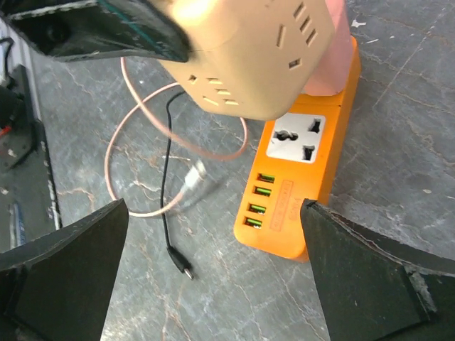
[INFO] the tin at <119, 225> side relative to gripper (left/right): tin not found
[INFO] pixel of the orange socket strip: <294, 185>
